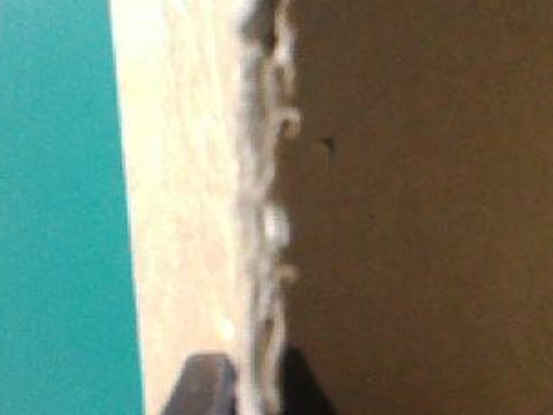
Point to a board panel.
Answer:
(519, 153)

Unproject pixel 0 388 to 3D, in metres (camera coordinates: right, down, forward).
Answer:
(-0.200, 0.131, 0.650)

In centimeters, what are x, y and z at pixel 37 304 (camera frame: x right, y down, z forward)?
(-15.8, 6.4, 59.0)

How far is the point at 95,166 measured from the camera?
0.510 m

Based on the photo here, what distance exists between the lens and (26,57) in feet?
1.816

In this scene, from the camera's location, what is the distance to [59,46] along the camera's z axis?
1.715 ft

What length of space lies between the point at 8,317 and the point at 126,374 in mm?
149

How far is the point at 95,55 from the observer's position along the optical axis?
1.616 ft

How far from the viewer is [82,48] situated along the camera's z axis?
501mm

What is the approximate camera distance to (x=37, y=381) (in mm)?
606

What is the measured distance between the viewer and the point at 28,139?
0.568 m

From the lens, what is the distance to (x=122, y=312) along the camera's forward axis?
0.512 m
